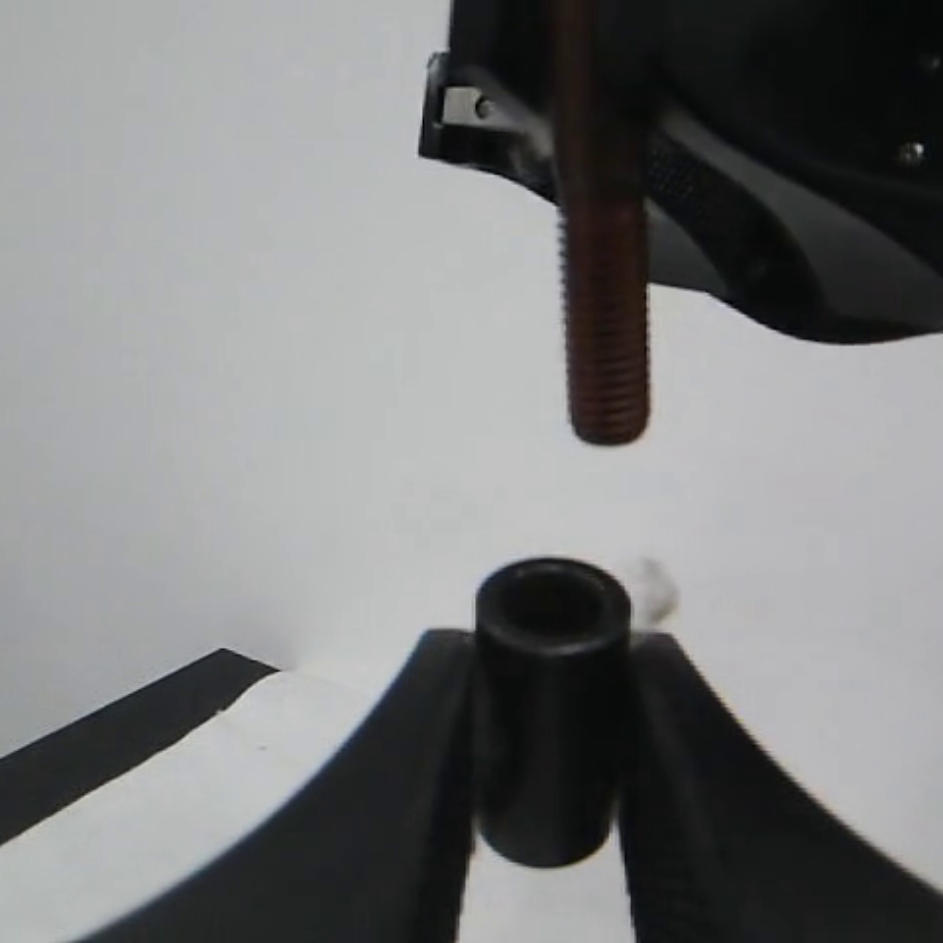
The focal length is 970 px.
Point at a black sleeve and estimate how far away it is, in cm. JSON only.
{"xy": [554, 747], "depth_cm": 10.6}
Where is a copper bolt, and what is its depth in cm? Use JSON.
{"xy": [604, 295], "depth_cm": 11.2}
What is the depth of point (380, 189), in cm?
68.3
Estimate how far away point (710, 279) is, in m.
0.157
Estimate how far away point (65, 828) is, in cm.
60.5
